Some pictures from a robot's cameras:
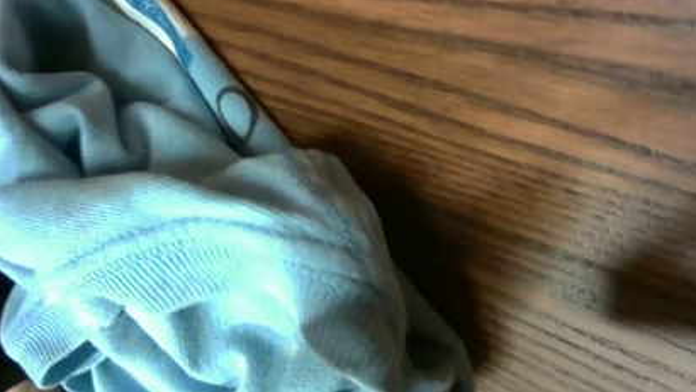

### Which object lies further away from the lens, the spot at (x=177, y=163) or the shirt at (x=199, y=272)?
The spot at (x=177, y=163).

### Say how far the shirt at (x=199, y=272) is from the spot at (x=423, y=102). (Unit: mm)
Around 56mm.

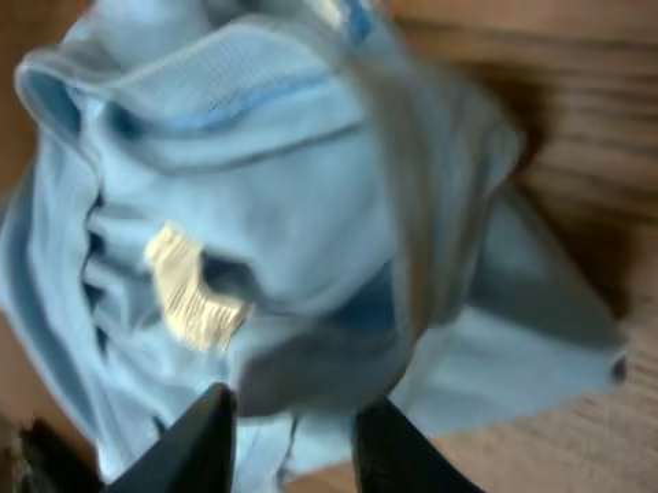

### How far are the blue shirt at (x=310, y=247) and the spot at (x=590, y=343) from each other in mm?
Around 69mm.

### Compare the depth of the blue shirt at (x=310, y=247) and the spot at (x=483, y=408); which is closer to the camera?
The blue shirt at (x=310, y=247).

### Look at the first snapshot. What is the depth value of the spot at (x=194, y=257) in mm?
Around 109mm.

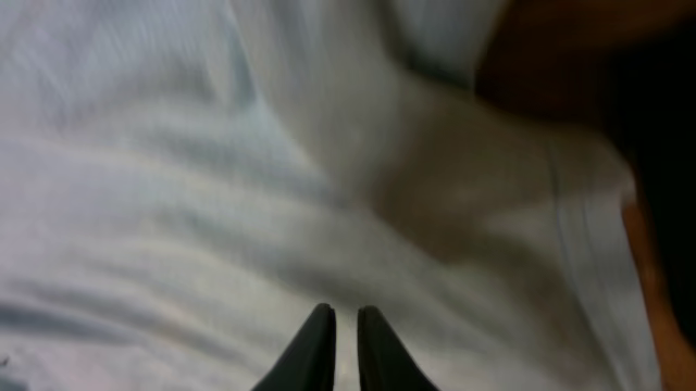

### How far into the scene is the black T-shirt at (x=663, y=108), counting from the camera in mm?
Around 79mm.

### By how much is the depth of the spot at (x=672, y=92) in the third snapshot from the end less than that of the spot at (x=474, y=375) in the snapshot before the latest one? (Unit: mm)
45mm.

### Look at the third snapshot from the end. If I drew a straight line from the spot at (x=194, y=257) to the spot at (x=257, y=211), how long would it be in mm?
Around 16mm.

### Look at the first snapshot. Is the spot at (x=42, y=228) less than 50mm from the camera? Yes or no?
No.

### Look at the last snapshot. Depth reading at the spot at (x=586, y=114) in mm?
Around 85mm.

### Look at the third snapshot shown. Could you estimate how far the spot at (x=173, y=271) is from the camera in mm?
Around 161mm.

